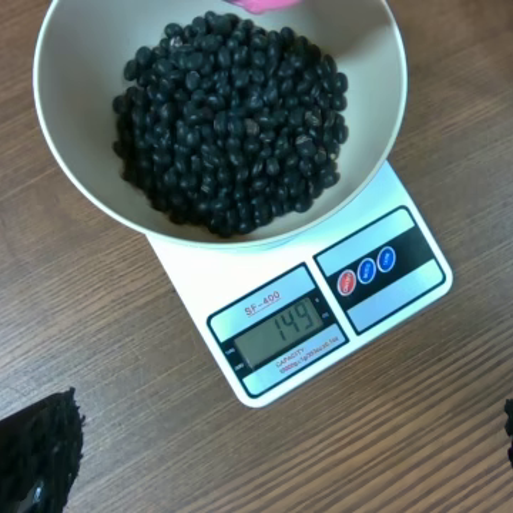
Prompt: How much should the claw move across and up or down to aim at the bowl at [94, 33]?
(1) right 10.6 cm; up 7.2 cm
(2) left 10.6 cm; down 7.2 cm
(3) left 10.6 cm; up 7.2 cm
(4) right 10.6 cm; down 7.2 cm
Response: (3)

Prompt: What is the separation between the fingertips and the scale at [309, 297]?
(1) 9.1 cm
(2) 18.3 cm
Response: (2)

Prompt: How far forward of the tool tip is the bowl, along the tool axis?
(1) 9.4 cm
(2) 18.7 cm
Response: (2)

Prompt: How close are the fingertips to the display at [278, 334], distance-wise?
(1) 32.2 cm
(2) 57.6 cm
(3) 18.0 cm
Response: (3)

